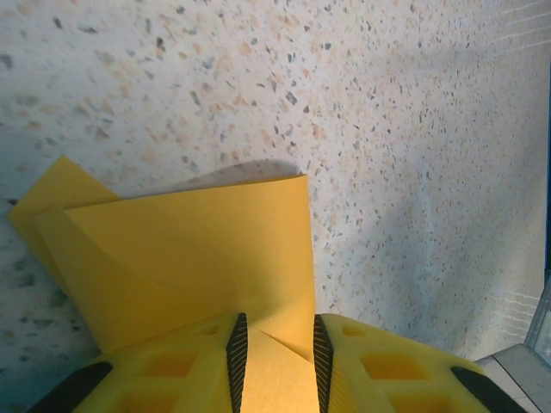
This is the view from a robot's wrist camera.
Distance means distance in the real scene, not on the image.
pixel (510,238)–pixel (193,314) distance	0.358 m
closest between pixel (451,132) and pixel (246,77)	pixel (246,77)
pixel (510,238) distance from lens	0.335 m
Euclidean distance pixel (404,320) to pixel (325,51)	0.140 m
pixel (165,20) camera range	0.078 m
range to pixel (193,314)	0.088 m
